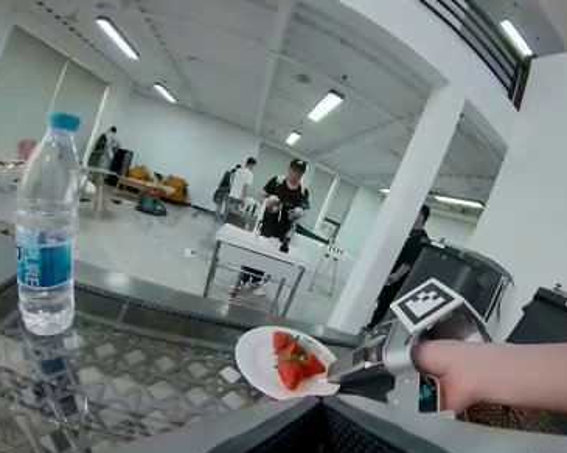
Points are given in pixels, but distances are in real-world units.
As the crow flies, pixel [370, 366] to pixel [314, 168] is 5.1 m.
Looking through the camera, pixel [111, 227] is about 3.0 m away.
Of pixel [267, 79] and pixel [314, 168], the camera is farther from pixel [314, 168].
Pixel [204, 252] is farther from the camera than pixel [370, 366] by 3.1 m.
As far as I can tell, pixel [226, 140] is 5.7 m from the camera.
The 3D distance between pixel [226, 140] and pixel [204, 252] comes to 3.4 m.
